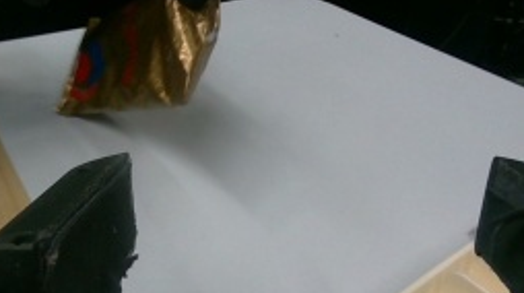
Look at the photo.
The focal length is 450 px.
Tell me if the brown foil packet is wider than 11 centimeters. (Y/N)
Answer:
N.
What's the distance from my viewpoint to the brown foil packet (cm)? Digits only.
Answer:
34.1
